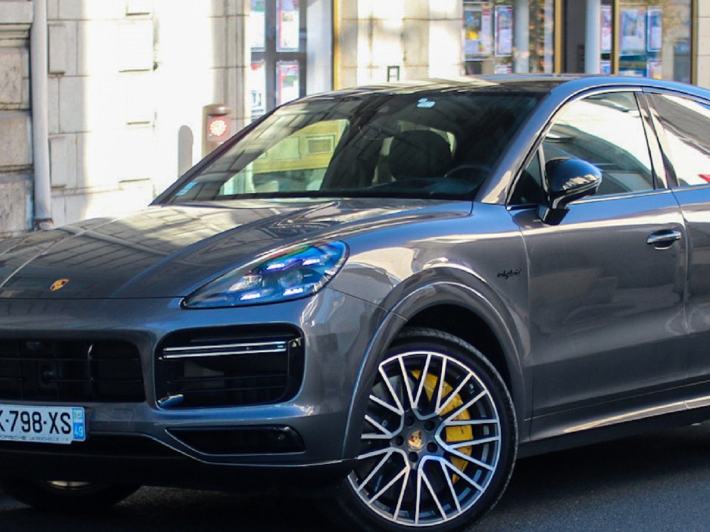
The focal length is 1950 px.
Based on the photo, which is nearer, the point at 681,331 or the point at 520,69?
the point at 681,331

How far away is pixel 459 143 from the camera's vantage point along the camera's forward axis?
7.79m

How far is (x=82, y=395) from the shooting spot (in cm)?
667

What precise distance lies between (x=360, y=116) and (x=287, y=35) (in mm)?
7527

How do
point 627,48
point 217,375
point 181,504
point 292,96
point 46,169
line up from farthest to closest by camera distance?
point 627,48 → point 292,96 → point 46,169 → point 181,504 → point 217,375

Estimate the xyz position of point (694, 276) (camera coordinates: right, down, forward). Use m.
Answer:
(1.40, 0.05, 8.12)

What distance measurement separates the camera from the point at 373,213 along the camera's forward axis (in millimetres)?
7211

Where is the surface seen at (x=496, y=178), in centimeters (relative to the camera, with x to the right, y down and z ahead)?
(54, -33, 751)

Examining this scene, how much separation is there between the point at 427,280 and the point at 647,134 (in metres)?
1.74

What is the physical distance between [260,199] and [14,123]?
4303 millimetres

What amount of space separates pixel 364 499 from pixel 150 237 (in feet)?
4.20

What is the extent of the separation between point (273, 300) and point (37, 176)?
563 cm

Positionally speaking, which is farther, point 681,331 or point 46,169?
point 46,169

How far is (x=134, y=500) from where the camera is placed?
8171 millimetres

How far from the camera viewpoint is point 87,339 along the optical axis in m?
6.63

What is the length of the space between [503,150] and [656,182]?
883 mm

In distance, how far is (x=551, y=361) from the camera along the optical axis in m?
7.46

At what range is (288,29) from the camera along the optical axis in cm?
1561

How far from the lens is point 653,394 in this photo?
26.1ft

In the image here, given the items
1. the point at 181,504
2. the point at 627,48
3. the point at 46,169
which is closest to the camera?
the point at 181,504

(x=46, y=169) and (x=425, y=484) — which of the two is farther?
(x=46, y=169)

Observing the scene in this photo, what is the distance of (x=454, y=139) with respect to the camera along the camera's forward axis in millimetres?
7819

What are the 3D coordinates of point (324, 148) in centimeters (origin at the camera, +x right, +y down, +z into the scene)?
(-13, -48, 806)
